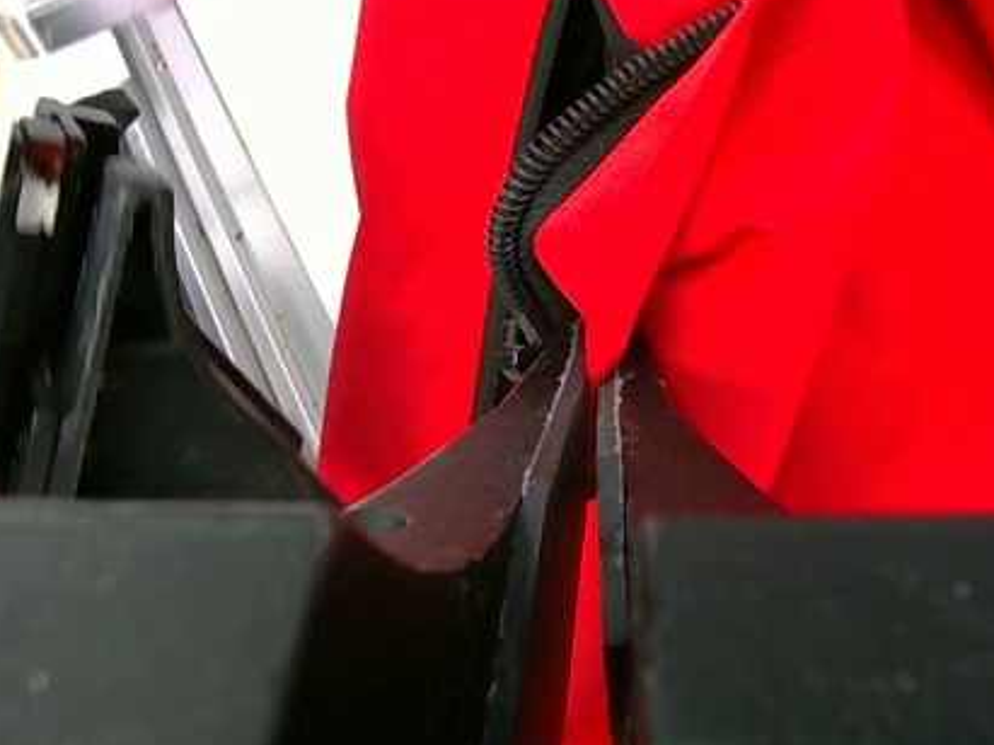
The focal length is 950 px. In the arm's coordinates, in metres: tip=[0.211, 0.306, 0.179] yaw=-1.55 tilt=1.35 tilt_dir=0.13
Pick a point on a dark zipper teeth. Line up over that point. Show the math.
Dark zipper teeth: at (588, 124)
Going straight down, the gripper lands at: (808, 483)
Error right in the image: about 0.004 m
Error up in the image: about 0.034 m
Image right, in the arm's axes = (cos(yaw), sin(yaw)) = (cos(-1.55), sin(-1.55)) = (0.021, -1.000)
Image up, in the arm's axes = (-sin(yaw), cos(yaw)) = (1.000, 0.021)
Move = error right * image right + error up * image up = 0.004 * (0.021, -1.000) + 0.034 * (1.000, 0.021) = (0.034, -0.003) m
Target = tip + move = (0.211, 0.306) + (0.034, -0.003) = (0.245, 0.303) m
Length of the move = sqrt(0.034^2 + (-0.003)^2) = 0.034 m
Lined up before the move (within 0.02 m)? 0.034 >= 0.02, so no
